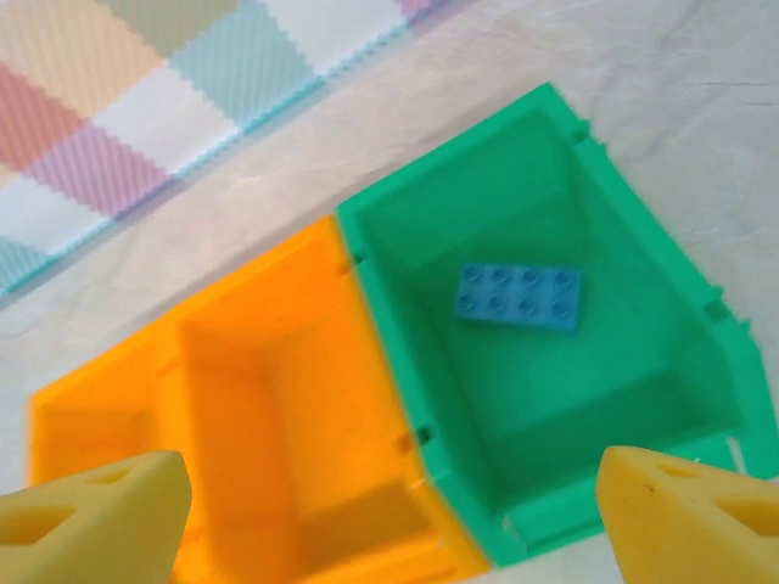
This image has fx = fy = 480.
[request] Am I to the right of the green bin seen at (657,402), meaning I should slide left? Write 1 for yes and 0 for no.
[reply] 0
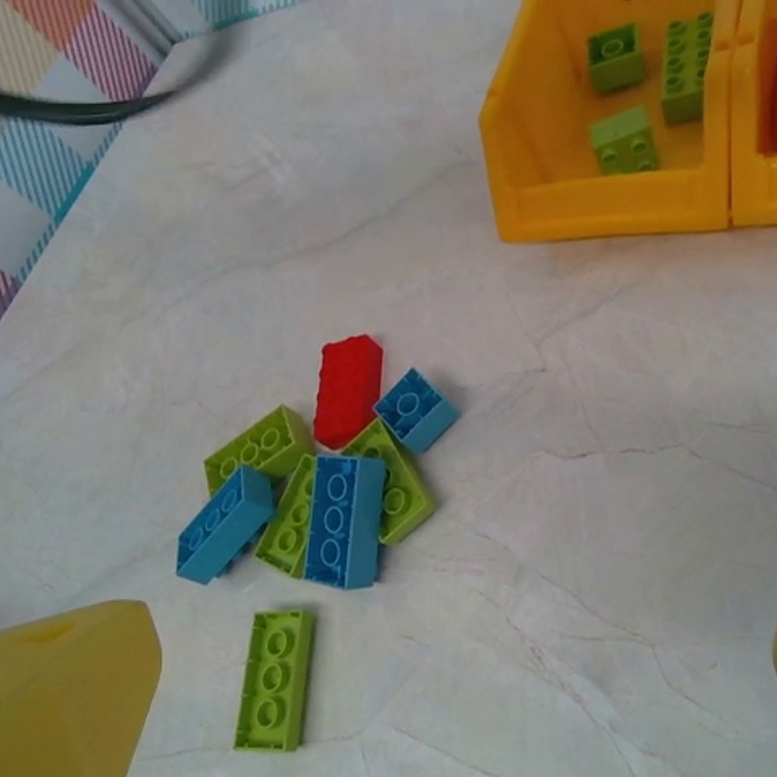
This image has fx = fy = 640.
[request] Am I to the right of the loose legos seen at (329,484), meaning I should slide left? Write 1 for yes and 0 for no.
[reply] 1
